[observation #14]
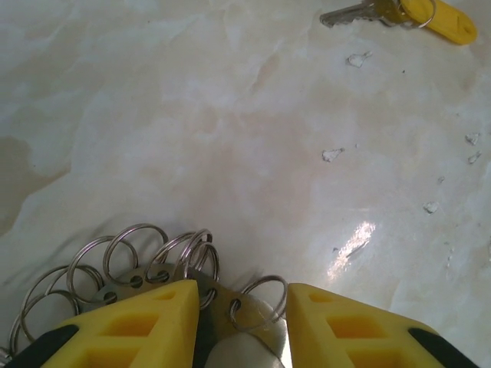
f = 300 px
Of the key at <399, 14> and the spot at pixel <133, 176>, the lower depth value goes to the spot at pixel <133, 176>.
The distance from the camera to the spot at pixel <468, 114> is 155 mm.
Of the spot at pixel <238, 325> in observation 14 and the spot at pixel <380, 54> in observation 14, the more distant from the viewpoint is the spot at pixel <380, 54> in observation 14.
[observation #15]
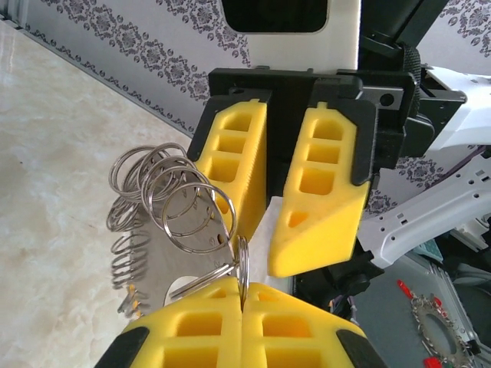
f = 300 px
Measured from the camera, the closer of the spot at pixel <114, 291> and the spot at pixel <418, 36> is the spot at pixel <418, 36>.
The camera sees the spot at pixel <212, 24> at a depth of 603 mm.
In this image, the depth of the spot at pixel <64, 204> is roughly 398 mm.
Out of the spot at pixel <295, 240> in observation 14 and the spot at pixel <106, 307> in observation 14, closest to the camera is the spot at pixel <106, 307> in observation 14.
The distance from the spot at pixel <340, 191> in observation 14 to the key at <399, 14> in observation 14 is 102 mm.
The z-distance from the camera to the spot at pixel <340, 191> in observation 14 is 131 mm.
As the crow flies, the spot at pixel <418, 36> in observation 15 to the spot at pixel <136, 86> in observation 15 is 639 mm.
